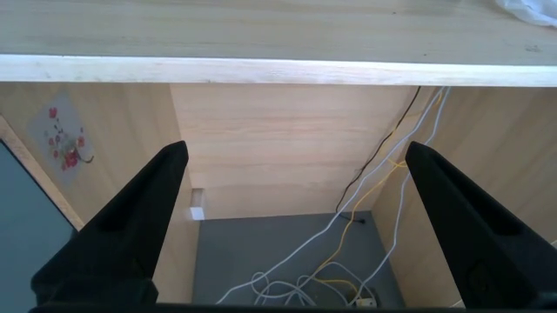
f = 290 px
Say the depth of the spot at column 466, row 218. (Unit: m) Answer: 0.090 m.
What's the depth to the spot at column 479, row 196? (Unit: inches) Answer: 3.7 in.
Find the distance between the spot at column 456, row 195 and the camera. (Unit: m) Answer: 0.095 m.
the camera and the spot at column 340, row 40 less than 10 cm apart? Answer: No.
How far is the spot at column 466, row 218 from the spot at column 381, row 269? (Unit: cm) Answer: 104.8 cm.
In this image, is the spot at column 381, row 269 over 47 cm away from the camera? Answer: Yes.
